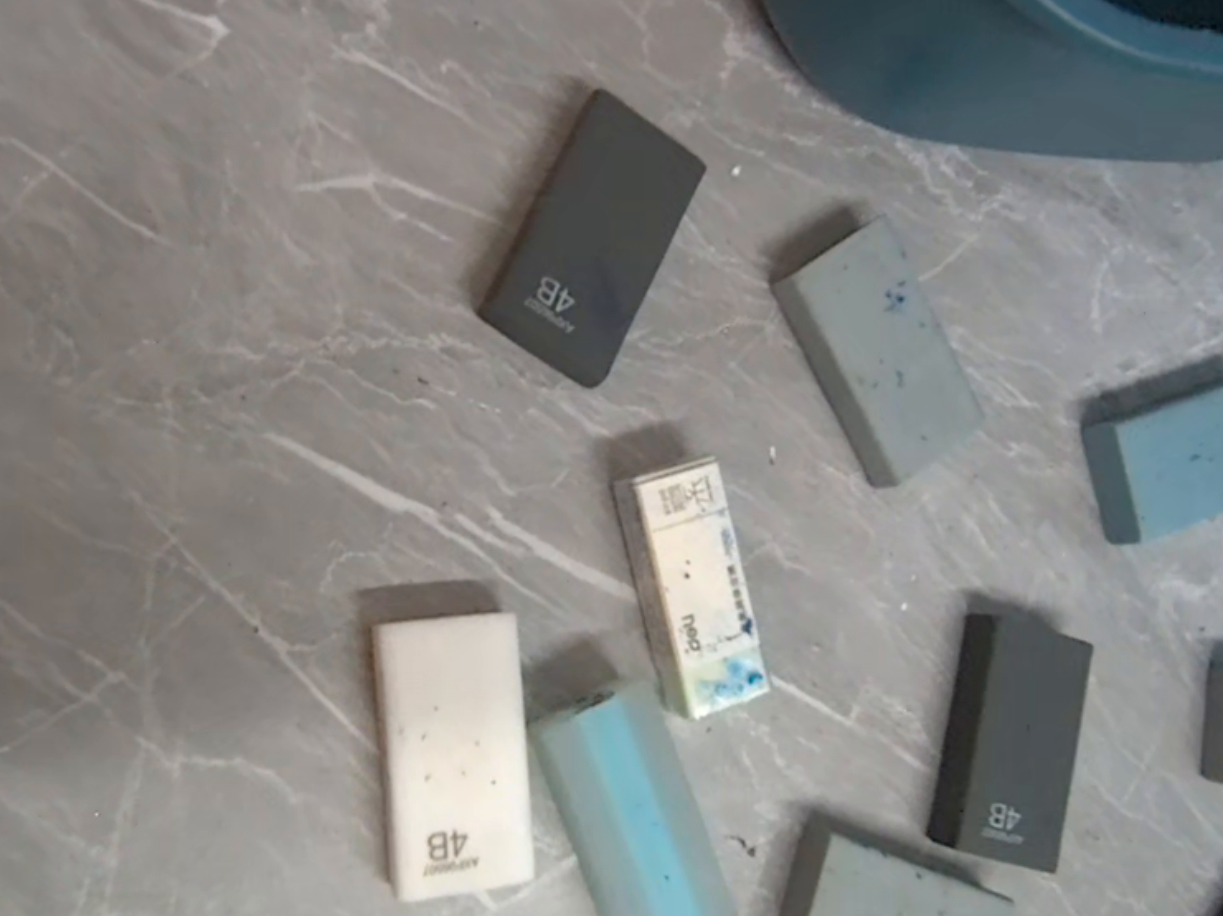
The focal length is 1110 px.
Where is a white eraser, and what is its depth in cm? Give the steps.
Pixel: (451, 665)
Opposite edges: (384, 761), (526, 751)
Span in the image = sqrt((526 - 384)**2 + (761 - 751)**2) = 142 px
Physical span ~ 2.4 cm
Depth = focal length * physical span / span in the image = 1110 * 2.4 / 142 = 18.8 cm
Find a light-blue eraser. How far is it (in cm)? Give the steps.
Pixel: (1189, 459)
Opposite edges: (1169, 401), (1208, 518)
Span in the image = sqrt((1208 - 1169)**2 + (518 - 401)**2) = 123 px
Physical span ~ 2.5 cm
Depth = focal length * physical span / span in the image = 1110 * 2.5 / 123 = 22.6 cm
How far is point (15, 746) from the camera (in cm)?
17.8
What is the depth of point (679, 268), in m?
0.21
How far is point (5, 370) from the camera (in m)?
0.18
